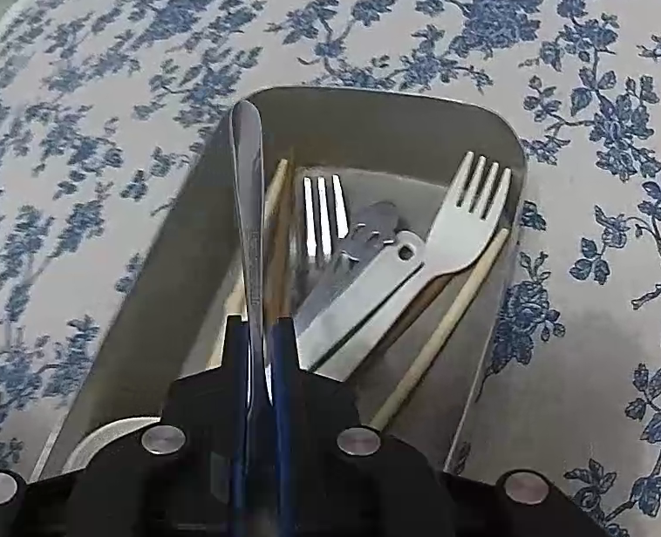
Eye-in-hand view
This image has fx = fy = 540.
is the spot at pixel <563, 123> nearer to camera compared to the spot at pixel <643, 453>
no

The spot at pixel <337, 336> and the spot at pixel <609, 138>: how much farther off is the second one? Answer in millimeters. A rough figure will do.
38 mm

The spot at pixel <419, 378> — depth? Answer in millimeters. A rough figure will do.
196 mm

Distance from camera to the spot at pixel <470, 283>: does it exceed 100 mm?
yes

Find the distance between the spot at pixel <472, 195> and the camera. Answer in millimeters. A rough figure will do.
209 mm

